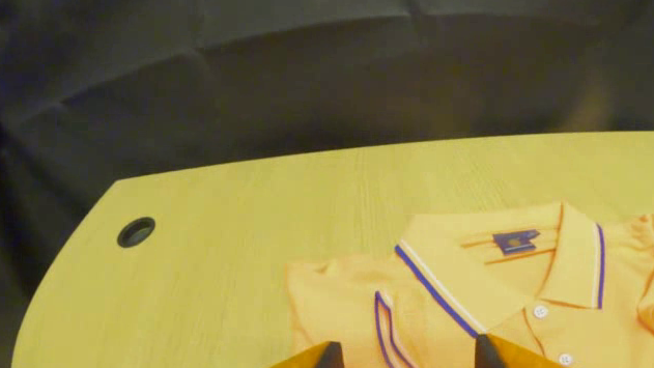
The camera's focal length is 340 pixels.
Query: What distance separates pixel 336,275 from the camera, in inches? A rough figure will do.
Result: 9 inches
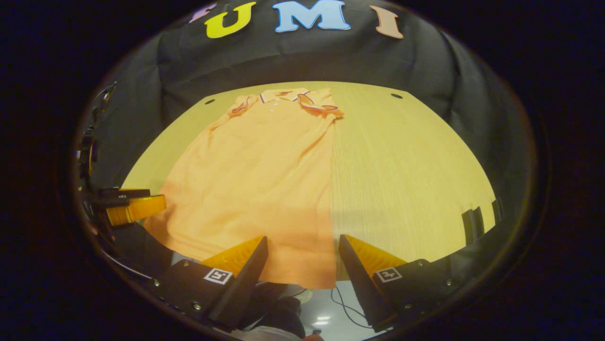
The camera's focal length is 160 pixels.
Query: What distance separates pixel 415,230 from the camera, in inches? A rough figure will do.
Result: 6 inches
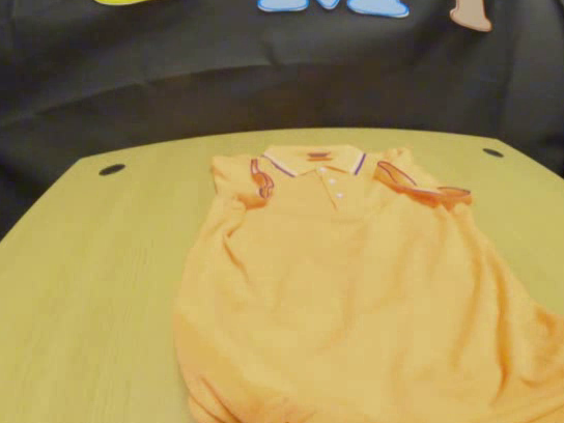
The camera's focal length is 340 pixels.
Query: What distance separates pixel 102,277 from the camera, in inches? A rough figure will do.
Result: 13 inches
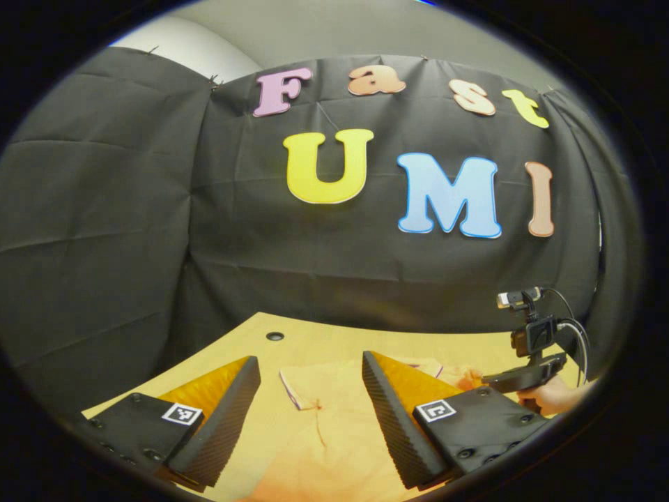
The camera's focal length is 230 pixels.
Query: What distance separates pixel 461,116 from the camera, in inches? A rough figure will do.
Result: 26 inches
